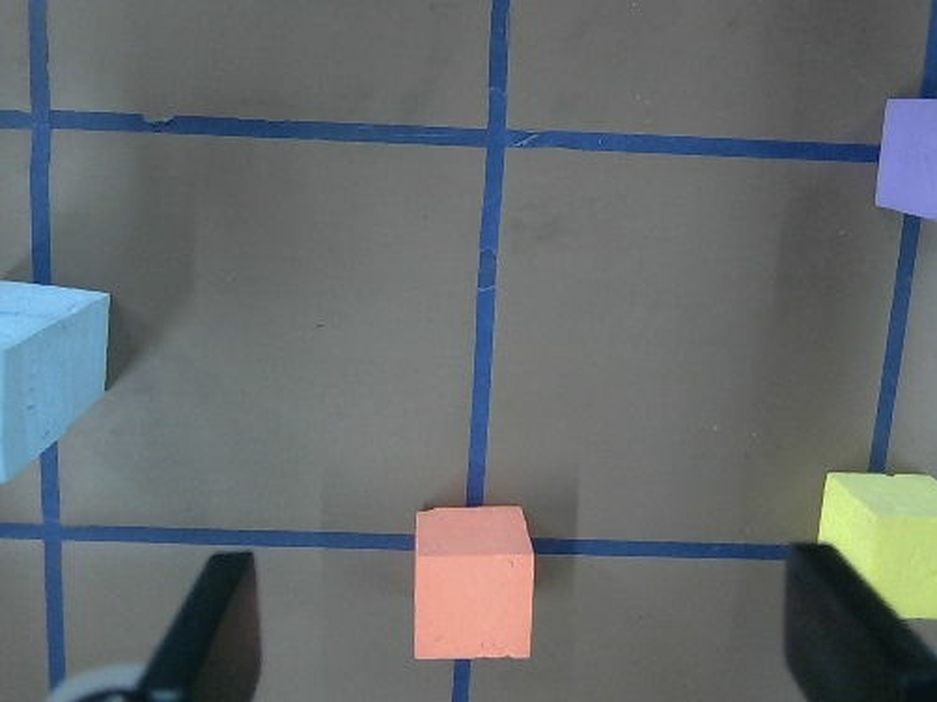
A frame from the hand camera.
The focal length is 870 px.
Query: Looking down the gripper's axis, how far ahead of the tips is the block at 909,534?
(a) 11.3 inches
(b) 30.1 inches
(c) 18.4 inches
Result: a
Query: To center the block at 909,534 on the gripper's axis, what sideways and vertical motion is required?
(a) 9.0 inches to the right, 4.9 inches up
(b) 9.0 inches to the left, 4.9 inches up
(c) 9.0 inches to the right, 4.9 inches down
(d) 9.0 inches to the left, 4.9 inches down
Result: c
